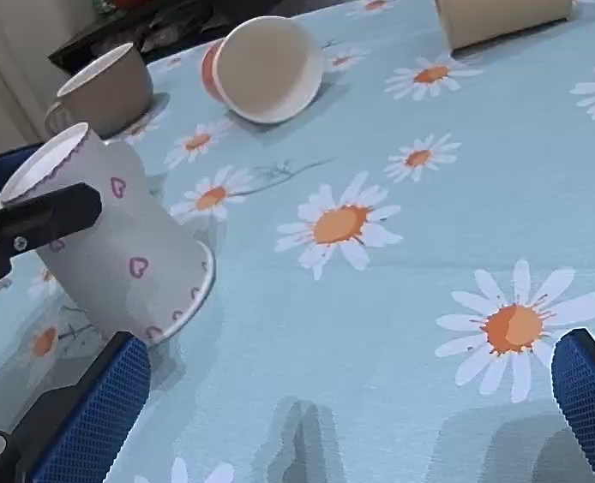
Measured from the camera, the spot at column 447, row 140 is 25.1 centimeters away.
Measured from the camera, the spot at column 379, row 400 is 16.4 centimeters away.
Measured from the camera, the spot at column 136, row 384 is 11.1 centimeters away.
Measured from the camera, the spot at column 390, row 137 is 27.8 centimeters away.
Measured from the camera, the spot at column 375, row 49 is 38.4 centimeters away.
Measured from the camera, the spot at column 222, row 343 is 21.6 centimeters away.
